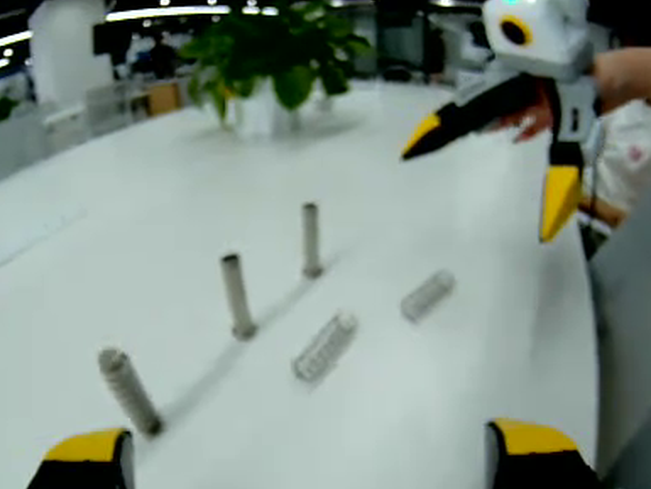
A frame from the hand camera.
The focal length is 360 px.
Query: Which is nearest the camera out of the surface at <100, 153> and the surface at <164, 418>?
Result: The surface at <164, 418>
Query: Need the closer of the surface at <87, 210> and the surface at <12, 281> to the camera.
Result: The surface at <12, 281>
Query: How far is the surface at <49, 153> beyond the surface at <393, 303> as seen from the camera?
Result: About 547 mm
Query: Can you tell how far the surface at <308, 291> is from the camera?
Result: About 262 mm
